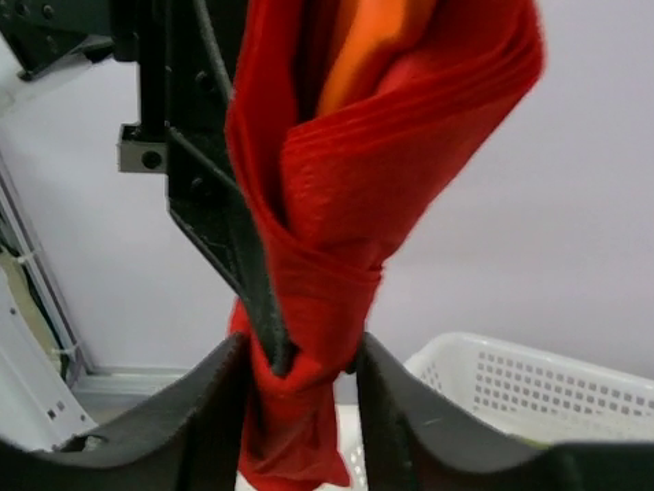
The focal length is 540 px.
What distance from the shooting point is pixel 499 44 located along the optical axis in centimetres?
7.4

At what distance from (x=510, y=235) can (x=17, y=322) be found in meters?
0.49

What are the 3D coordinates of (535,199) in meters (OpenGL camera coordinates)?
(0.221, 0.048, -0.580)

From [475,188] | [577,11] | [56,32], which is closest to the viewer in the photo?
[56,32]

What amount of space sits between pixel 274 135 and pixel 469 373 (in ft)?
1.88

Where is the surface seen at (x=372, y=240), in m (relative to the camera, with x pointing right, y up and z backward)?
(0.008, 0.001, -0.094)

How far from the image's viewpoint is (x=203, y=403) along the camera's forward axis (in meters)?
0.09

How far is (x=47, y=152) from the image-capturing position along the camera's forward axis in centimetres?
68.1

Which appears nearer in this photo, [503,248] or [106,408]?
[503,248]

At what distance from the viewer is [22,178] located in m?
0.71

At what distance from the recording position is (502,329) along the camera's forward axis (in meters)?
0.65

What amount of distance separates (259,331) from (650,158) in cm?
54.4

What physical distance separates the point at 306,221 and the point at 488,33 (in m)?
0.04

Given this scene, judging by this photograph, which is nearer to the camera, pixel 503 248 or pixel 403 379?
pixel 403 379

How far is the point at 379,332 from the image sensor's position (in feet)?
2.27

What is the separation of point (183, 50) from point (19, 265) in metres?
0.72

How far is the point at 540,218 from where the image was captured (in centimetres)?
58.7

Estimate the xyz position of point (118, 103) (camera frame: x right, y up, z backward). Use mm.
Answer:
(-246, 167, -632)

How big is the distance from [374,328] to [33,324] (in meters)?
0.51

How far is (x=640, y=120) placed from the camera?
20.74 inches

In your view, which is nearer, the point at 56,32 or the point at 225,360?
the point at 225,360

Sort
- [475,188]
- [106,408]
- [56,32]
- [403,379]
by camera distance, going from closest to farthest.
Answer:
[403,379] → [56,32] → [475,188] → [106,408]

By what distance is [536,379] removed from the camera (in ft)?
1.86
